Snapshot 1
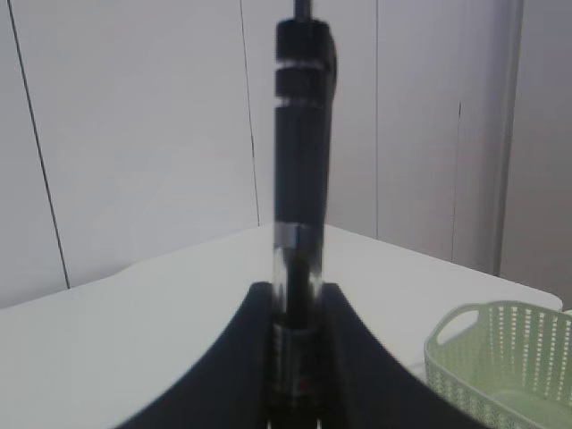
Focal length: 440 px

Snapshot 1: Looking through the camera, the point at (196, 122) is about 0.846 m away.
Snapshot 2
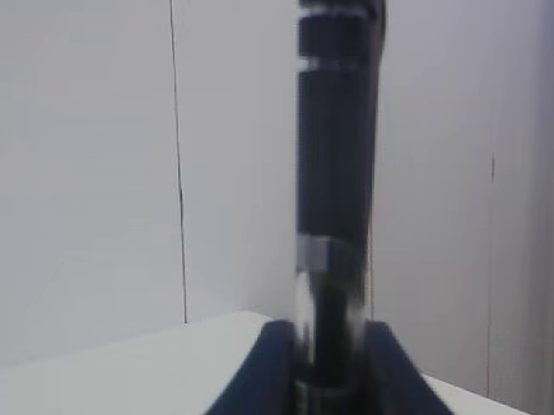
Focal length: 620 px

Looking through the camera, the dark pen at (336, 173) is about 0.084 m away.
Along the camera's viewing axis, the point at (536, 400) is 1.584 m out.
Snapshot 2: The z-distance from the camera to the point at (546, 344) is 1.583 m.
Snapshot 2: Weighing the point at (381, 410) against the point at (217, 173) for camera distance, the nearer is the point at (381, 410).
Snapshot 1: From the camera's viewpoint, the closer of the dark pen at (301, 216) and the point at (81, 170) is the dark pen at (301, 216).
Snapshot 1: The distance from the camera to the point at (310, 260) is 0.088 m.
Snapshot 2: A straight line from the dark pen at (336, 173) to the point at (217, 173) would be 0.880 m long.
